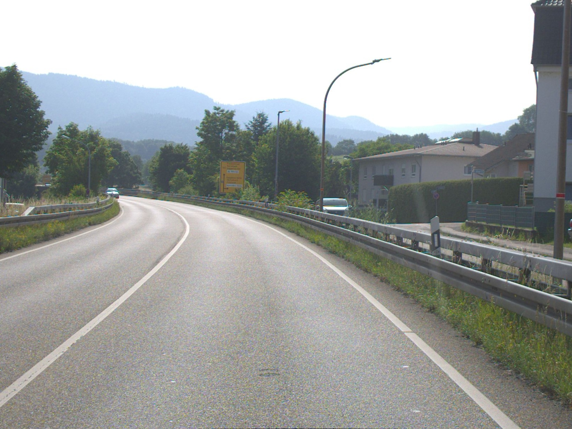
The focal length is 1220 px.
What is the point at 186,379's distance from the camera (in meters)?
10.2

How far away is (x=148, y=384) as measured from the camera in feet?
32.7

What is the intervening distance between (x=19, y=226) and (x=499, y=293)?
22284mm

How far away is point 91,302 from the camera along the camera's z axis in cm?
1715

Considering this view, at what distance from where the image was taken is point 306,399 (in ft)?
30.3

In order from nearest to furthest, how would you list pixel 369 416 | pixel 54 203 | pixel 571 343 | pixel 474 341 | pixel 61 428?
pixel 61 428
pixel 369 416
pixel 571 343
pixel 474 341
pixel 54 203

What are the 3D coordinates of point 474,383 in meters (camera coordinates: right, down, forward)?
(1.55, 1.38, 10.06)

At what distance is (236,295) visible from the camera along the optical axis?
18.6m

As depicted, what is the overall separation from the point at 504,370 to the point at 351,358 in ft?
4.91

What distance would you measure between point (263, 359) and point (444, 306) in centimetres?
492

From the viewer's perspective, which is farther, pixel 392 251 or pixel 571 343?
pixel 392 251

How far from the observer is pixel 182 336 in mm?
13198

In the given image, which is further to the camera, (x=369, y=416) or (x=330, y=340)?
(x=330, y=340)

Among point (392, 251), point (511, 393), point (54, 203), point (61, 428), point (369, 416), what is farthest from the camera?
point (54, 203)

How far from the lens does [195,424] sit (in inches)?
324

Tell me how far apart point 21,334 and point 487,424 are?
6666 mm

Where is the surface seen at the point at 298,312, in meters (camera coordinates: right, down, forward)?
(0.17, 1.27, 16.10)

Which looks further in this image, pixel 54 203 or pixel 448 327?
pixel 54 203

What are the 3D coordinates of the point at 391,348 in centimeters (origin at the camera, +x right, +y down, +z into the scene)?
(106, 134, 1226)

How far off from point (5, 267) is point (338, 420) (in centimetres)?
1763

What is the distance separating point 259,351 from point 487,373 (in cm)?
236

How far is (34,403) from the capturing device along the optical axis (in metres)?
8.99

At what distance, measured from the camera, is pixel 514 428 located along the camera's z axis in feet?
26.8
